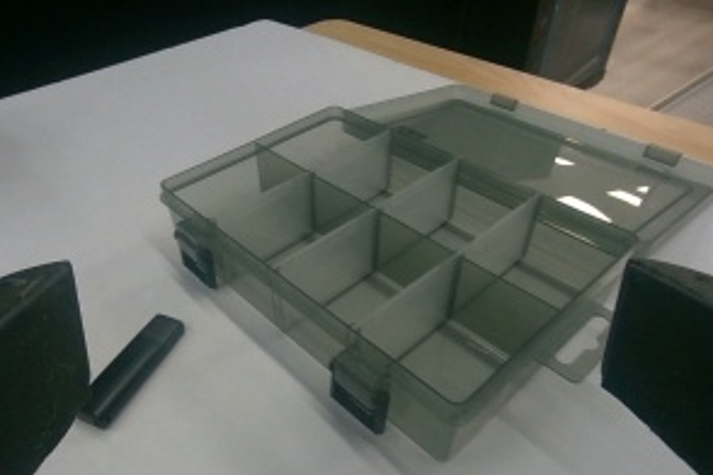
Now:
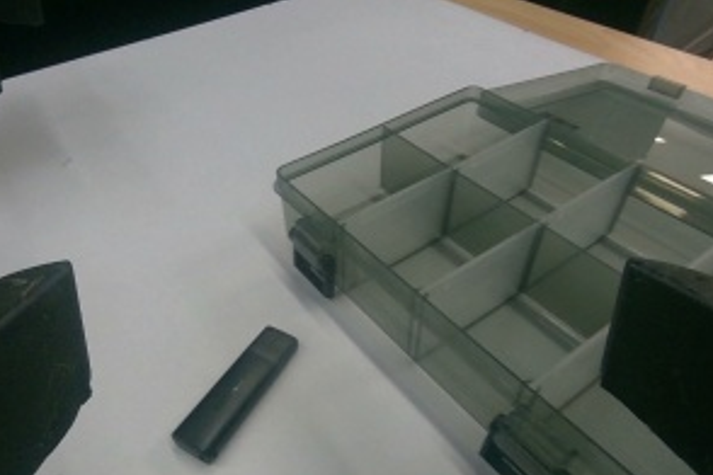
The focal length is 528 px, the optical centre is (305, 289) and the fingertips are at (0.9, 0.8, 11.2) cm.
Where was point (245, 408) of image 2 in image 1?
[136, 381]
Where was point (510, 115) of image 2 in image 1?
[368, 129]
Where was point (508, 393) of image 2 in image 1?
[341, 339]
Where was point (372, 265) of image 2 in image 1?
[240, 254]
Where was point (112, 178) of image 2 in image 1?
[21, 204]
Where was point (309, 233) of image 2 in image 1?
[189, 233]
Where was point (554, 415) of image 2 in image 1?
[369, 347]
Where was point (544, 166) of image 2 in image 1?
[397, 168]
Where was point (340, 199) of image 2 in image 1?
[220, 205]
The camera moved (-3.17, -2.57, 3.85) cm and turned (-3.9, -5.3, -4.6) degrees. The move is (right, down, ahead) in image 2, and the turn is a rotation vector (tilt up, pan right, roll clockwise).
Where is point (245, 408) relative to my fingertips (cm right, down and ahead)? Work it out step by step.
In image 1: (136, 381)
Lens distortion: small
Without the rotation = (136, 381) rotated by (3.9, 5.3, 4.6) degrees = (184, 331)
Shift in y = 331 - 408 = -77 px
Pixels from centre = 331 - 289 = 42 px
Depth = (focal length * move down - pixels from centre * move ahead) / shift = (528 * (-2.57) - 42 * 3.85) / (-77) = (-1356.96 - 161.7) / (-77) = -1518.66 / (-77) = 19.7 cm
Right of the camera = (x - centre x) * depth / focal length = (245 - 305) * 19.7 / 528 = -2.2 cm
Down from the camera = (y - centre y) * depth / focal length = (408 - 289) * 19.7 / 528 = 4.4 cm
Offset = (right, down, depth) - fingertips = (-2.2, 4.4, 19.7) - (0.9, 0.8, 11.2) = (-3.1, 3.6, 8.5) cm
Between the fingers? no
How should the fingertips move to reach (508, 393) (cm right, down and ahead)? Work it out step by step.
In image 1: (341, 339)
Lens distortion: small
Without the rotation = (341, 339) rotated by (3.9, 5.3, 4.6) degrees = (387, 308)
Shift in x = 387 - 508 = -121 px
Pixels from centre = 387 - 305 = 82 px
Depth = (focal length * move right - pixels from centre * move ahead) / shift = (528 * (-3.17) - 82 * 3.85) / (-121) = (-1673.76 - 315.7) / (-121) = -1989.46 / (-121) = 16.4 cm
Right of the camera = (x - centre x) * depth / focal length = (508 - 305) * 16.4 / 528 = 6.3 cm
Down from the camera = (y - centre y) * depth / focal length = (393 - 289) * 16.4 / 528 = 3.2 cm
Offset = (right, down, depth) - fingertips = (6.3, 3.2, 16.4) - (0.9, 0.8, 11.2) = (5.4, 2.4, 5.2) cm
Between the fingers? no
